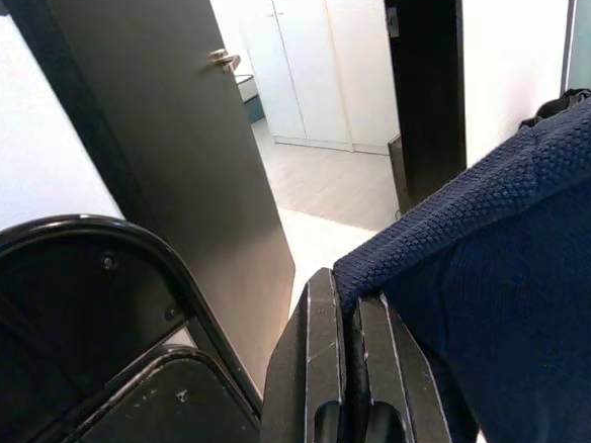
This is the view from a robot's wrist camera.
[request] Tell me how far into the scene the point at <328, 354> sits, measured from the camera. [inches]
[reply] Estimated at 2.9 in.
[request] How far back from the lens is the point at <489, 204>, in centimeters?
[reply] Approximately 8.1 cm.
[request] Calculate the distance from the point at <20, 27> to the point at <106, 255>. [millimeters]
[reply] I get 261 mm.
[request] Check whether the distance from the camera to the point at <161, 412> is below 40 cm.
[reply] nope
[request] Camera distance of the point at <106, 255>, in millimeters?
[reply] About 455 mm from the camera.
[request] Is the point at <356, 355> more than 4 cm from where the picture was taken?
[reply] yep
